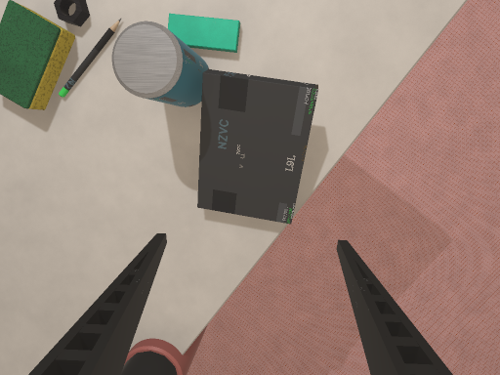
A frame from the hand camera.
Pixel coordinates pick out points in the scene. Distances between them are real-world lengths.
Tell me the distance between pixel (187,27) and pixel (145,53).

12 cm

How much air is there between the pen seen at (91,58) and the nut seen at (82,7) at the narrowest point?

3 cm

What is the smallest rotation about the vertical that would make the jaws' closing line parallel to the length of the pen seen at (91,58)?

48°

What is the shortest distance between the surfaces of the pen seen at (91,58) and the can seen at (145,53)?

7 cm

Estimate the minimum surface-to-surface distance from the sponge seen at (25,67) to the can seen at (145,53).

12 cm

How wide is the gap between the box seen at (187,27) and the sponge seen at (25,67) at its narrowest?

12 cm

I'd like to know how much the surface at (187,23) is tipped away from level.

0°

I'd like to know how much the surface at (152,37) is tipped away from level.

0°

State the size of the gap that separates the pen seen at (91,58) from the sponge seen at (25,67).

1 cm

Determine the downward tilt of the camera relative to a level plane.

79°

